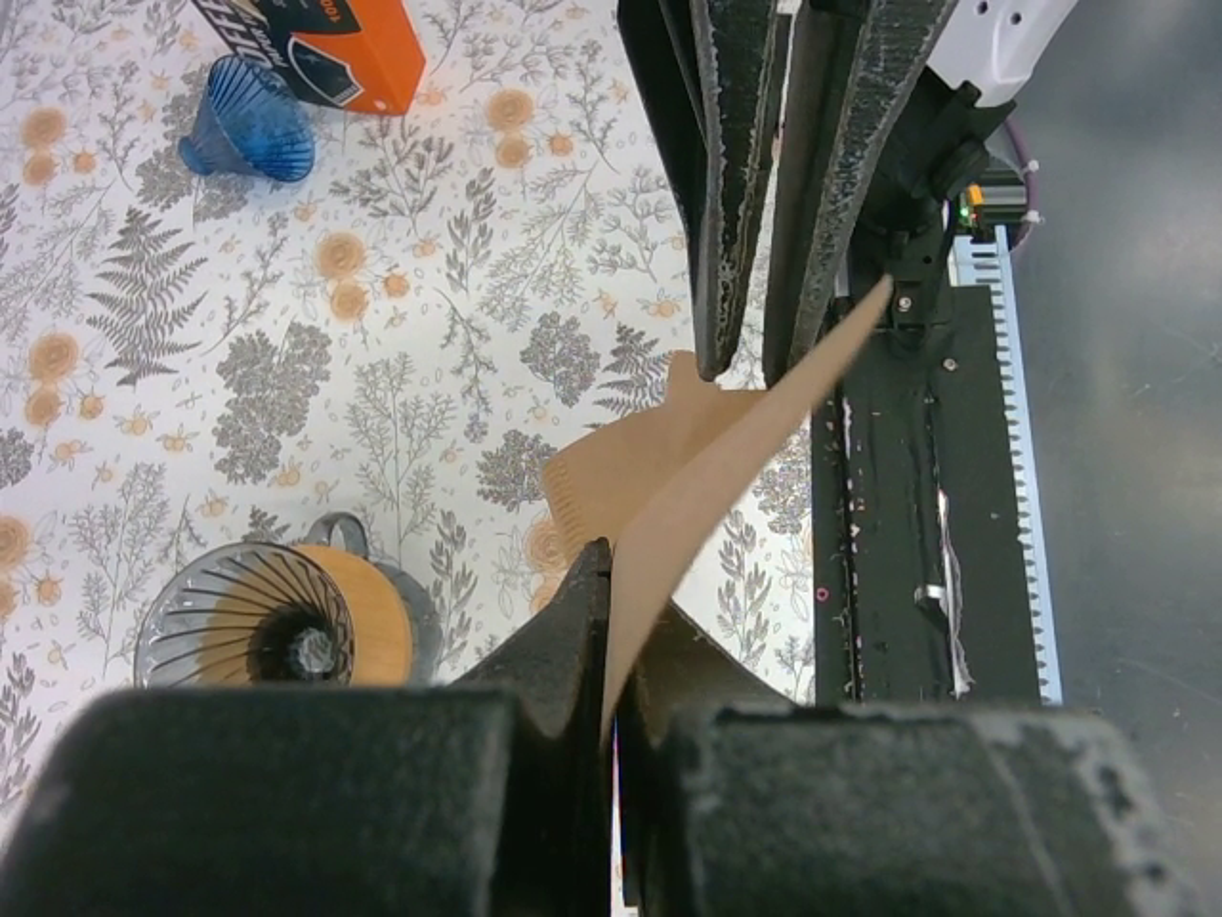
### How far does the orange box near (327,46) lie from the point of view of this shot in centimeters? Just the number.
54.4

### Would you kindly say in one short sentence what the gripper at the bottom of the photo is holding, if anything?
It is holding a thin, tan, paper-like piece.

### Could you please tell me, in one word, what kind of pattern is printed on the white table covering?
Botanical

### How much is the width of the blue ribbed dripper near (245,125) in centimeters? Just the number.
8.8

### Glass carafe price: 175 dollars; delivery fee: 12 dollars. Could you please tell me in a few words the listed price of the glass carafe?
175 dollars

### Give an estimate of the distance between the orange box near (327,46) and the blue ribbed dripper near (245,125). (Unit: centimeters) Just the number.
9.8

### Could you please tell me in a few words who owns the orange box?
Sorry, the photo can't show that.

